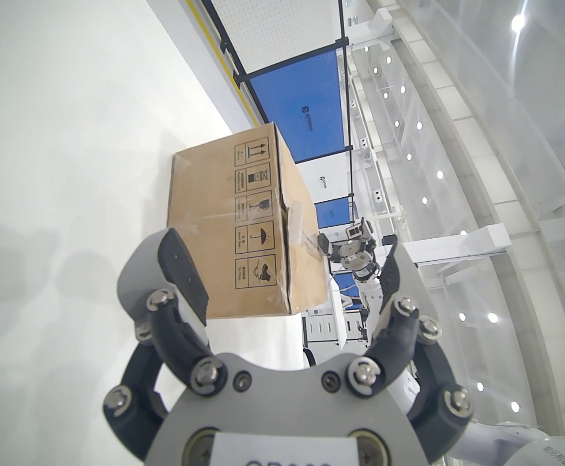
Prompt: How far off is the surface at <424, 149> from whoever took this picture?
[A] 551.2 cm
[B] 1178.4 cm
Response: [A]

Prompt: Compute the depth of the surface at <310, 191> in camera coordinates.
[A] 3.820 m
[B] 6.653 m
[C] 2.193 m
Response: [A]

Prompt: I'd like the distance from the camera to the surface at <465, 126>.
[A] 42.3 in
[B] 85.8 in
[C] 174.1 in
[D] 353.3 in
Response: [C]

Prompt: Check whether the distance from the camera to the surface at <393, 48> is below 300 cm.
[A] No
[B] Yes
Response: [A]

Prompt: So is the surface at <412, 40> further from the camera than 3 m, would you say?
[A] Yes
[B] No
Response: [A]

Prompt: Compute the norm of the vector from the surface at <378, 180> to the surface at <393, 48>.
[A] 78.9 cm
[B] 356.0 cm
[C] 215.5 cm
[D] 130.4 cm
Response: [B]

